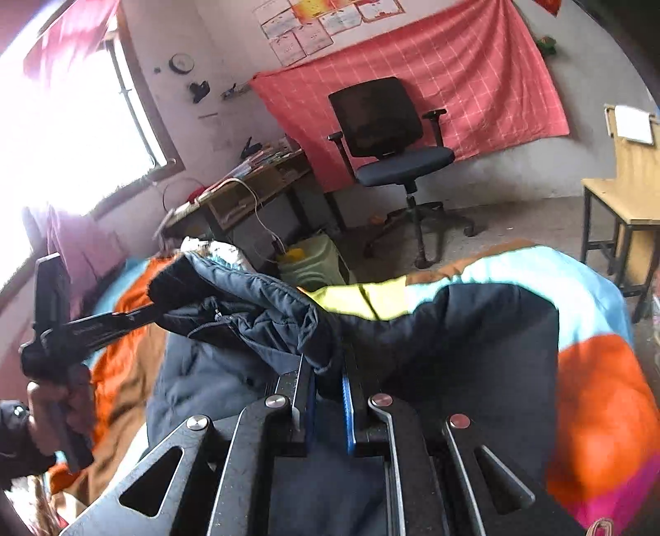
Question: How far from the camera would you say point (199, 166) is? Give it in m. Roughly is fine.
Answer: 1.19 m

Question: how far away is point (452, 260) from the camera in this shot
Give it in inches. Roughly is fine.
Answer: 44 in

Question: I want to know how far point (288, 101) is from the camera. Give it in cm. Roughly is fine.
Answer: 132 cm

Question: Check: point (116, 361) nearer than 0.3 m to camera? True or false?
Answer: false

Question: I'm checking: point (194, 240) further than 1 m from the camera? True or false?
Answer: false

